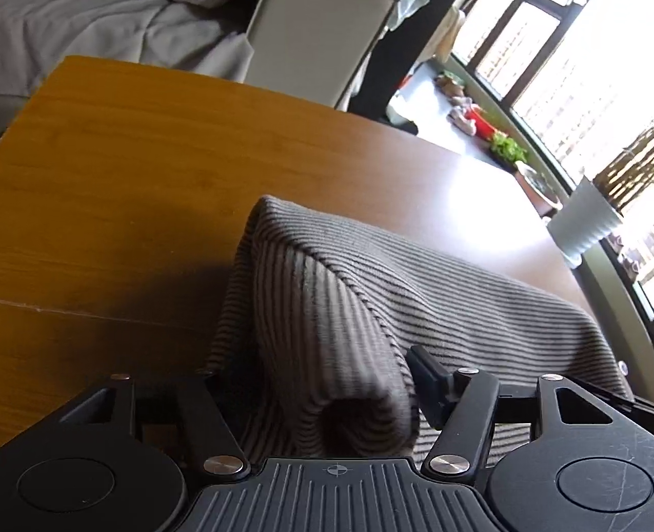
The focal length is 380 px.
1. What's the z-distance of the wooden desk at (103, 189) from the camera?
201 mm
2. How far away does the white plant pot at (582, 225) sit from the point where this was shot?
1534 mm
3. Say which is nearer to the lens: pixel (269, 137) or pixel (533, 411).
pixel (533, 411)
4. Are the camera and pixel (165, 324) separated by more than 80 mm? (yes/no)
yes
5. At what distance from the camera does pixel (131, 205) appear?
204 mm
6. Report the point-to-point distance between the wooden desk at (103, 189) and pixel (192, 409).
178 mm
